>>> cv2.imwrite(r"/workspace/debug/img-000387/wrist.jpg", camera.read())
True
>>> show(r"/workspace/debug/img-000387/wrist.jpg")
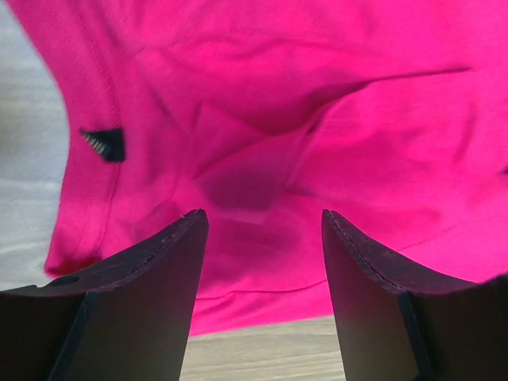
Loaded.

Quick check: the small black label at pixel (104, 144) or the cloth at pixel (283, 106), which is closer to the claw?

The cloth.

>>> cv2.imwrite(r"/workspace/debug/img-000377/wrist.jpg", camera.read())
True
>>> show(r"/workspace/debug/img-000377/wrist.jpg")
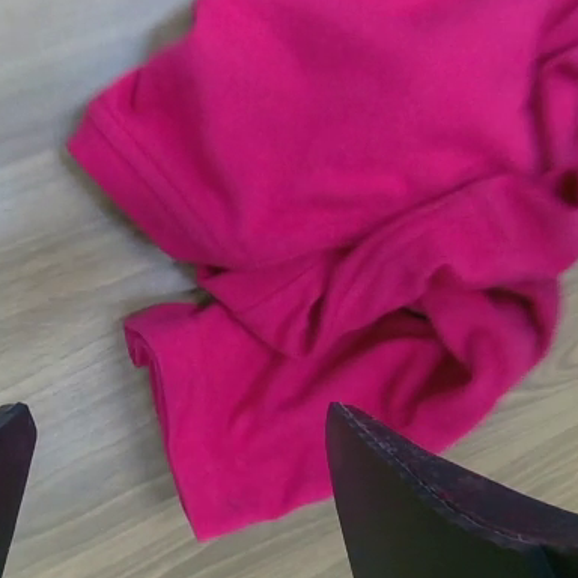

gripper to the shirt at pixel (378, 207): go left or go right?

Right.

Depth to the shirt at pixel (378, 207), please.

20.8 centimeters.

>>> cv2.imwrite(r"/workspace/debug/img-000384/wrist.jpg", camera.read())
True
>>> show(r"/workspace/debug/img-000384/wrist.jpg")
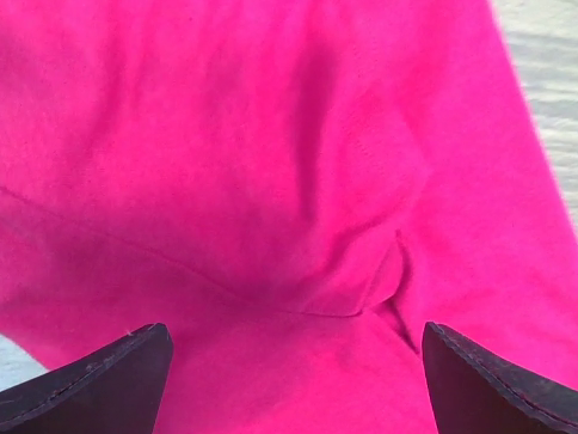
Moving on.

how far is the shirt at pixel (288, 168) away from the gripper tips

6.7 centimeters.

